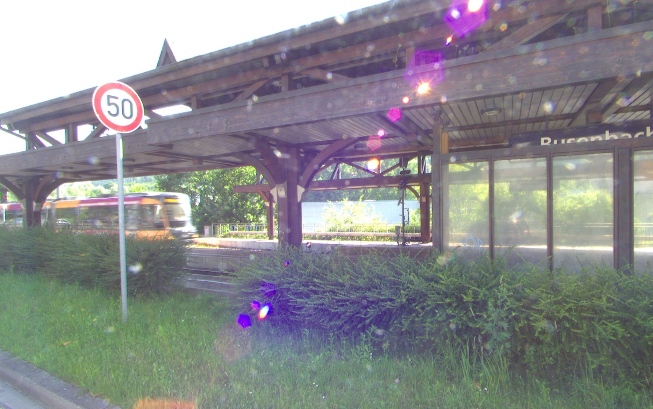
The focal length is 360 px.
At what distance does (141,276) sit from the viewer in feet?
18.9

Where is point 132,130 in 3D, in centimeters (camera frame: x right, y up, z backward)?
(-243, 89, -450)

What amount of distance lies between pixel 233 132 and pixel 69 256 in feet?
12.5

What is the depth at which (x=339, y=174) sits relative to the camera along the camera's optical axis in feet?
70.8

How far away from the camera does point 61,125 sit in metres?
10.6

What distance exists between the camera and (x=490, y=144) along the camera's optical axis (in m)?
6.90

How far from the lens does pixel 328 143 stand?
7.13 m

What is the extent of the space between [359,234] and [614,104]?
17.9 metres

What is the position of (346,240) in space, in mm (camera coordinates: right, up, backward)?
(1232, -2161, -22842)

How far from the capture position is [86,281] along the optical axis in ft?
22.3

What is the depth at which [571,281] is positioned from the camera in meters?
3.48

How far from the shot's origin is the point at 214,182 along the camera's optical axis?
33.0m

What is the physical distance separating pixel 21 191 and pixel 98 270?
26.2 feet

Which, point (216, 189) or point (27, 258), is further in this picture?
point (216, 189)

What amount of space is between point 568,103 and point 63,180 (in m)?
14.6

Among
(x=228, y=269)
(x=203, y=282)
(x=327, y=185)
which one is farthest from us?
(x=327, y=185)

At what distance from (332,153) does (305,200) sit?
1.08 metres

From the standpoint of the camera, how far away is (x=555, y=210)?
13.4 ft

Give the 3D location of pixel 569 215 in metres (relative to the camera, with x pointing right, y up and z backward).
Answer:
(2.65, -0.12, -4.02)

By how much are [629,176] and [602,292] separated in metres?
6.93

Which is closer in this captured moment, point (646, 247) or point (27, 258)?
point (646, 247)

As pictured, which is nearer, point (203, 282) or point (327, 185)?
point (203, 282)

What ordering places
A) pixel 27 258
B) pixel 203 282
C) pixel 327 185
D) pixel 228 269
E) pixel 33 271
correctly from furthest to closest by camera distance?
pixel 327 185, pixel 228 269, pixel 203 282, pixel 27 258, pixel 33 271
